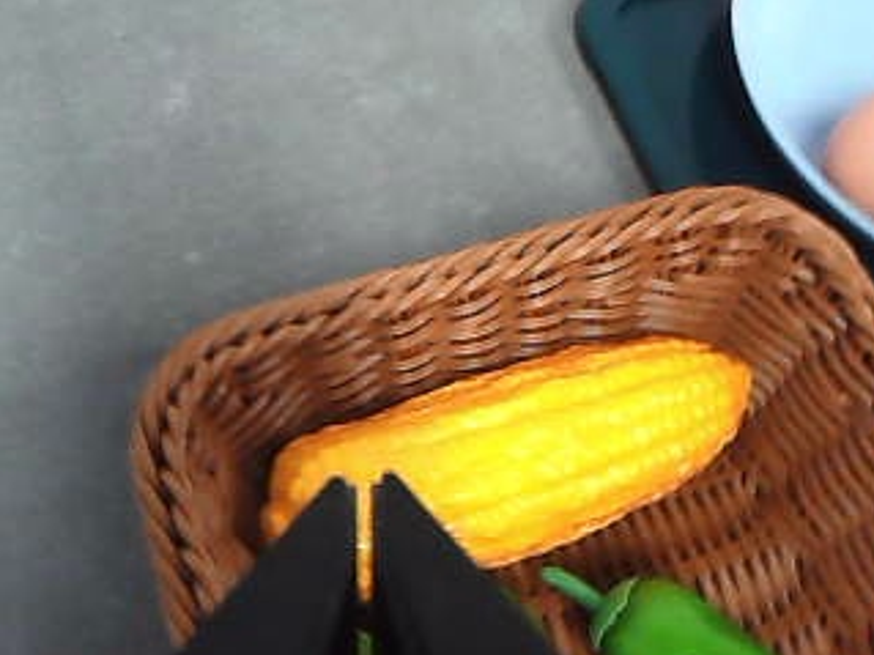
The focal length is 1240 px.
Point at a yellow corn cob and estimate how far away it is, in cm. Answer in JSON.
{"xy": [524, 456], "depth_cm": 31.1}
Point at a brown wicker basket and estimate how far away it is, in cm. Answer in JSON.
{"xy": [858, 530], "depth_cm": 33.2}
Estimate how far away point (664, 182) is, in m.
0.422
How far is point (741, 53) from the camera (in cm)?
42.7
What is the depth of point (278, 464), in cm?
31.4
